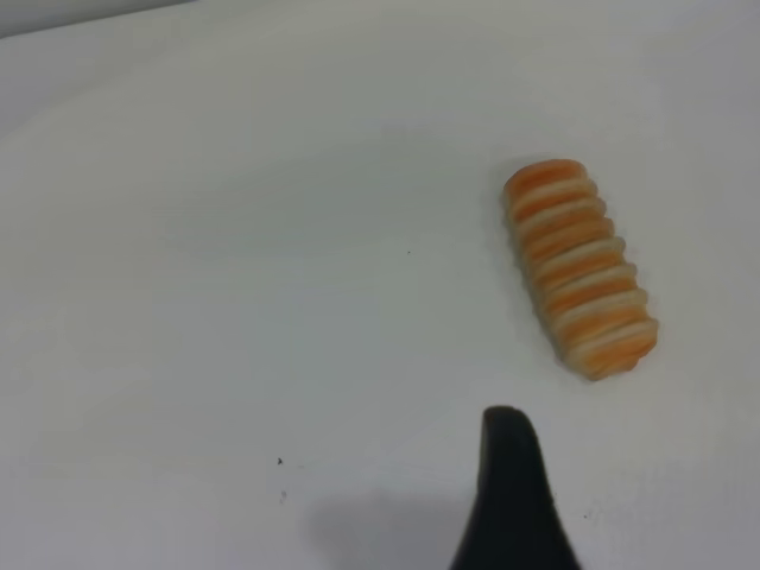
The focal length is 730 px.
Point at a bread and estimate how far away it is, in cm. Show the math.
Pixel: (589, 297)
Edge pixels: (536, 164), (620, 370)
Apparent size = sqrt((620 - 536)**2 + (370 - 164)**2) = 222 px
True size ~ 14.8 cm
Depth = focal length * true size / apparent size = 730 * 14.8 / 222 = 48.7 cm
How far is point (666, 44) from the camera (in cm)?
56.0
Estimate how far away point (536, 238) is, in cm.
47.8
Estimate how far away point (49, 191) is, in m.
0.55
